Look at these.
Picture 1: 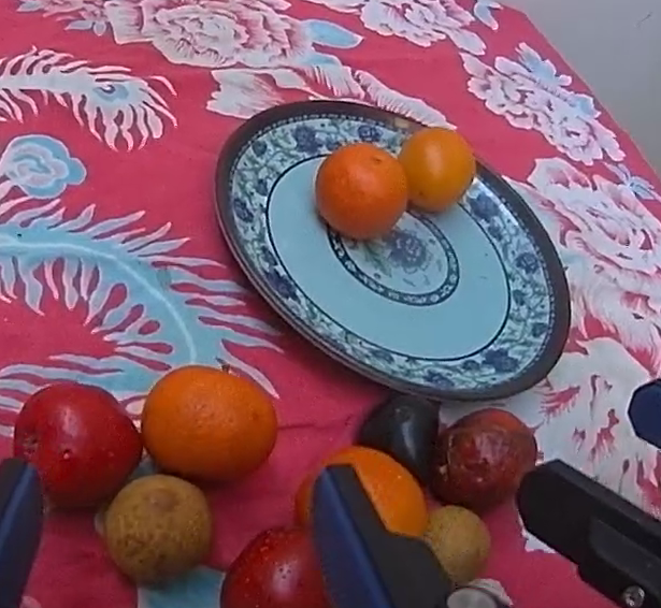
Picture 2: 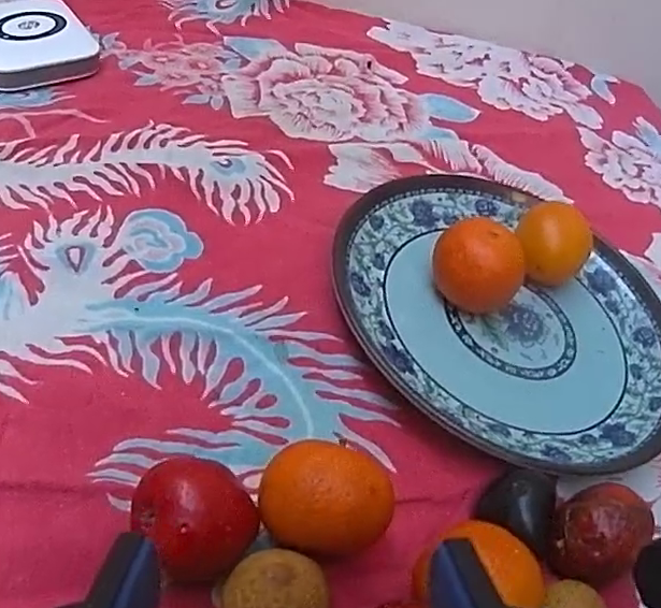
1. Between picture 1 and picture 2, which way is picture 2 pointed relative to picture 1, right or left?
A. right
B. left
B. left
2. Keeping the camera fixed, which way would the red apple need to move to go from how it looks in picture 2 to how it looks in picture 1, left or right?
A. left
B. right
A. left
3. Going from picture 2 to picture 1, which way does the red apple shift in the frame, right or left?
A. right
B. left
B. left
